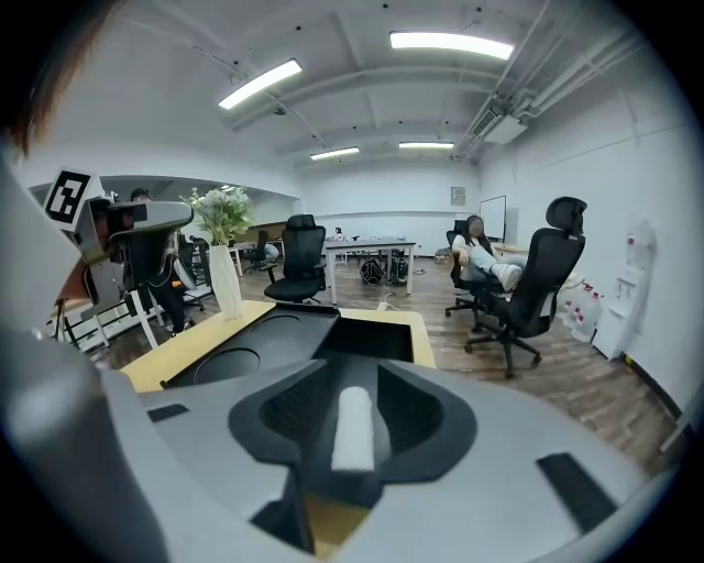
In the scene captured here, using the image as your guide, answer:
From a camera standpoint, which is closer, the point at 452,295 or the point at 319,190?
the point at 452,295

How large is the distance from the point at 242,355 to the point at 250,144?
4749 mm

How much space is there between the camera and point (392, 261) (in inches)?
111.99

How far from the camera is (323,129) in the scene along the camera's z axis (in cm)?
301.7

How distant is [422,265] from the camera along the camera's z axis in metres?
3.902

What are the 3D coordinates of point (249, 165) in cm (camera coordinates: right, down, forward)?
(-237.2, -263.1, 302.3)

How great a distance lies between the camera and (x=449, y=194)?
12.913 ft

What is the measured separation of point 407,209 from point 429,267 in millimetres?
1892

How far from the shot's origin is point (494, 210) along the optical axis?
9.019 feet

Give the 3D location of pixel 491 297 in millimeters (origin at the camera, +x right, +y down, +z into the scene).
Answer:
(1114, 145, 1098)

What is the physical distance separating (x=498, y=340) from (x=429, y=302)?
970 mm

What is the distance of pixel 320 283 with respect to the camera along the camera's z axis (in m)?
1.605

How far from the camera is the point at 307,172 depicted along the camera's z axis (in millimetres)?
4756

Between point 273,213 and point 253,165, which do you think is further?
point 273,213

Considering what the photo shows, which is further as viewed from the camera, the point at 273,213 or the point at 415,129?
the point at 273,213

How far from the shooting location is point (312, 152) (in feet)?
12.223

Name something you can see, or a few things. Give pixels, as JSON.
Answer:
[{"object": "small white cylinder", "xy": [353, 430]}]

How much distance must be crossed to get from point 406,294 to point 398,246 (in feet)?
2.367
